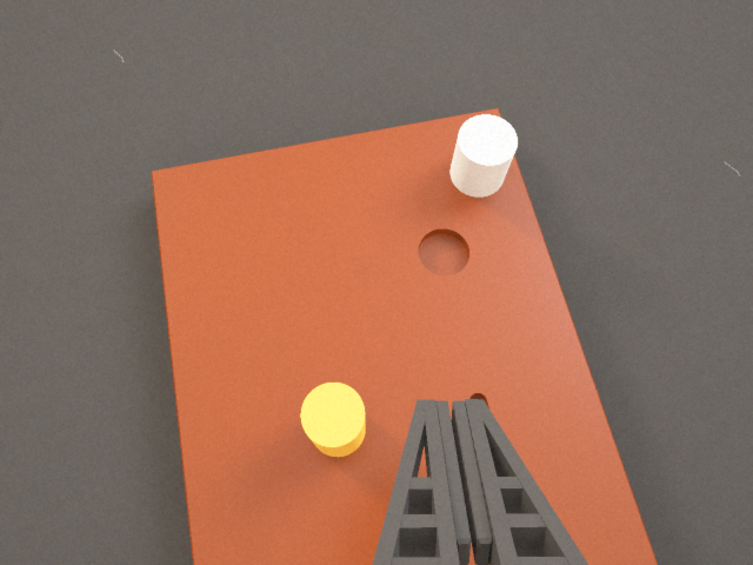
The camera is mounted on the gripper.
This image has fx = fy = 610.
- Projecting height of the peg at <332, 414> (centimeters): 2.8
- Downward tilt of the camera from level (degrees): 69
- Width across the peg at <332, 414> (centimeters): 1.7
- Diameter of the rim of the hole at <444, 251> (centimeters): 1.7
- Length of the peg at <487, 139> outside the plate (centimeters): 2.1
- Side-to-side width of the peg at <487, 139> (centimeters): 1.9
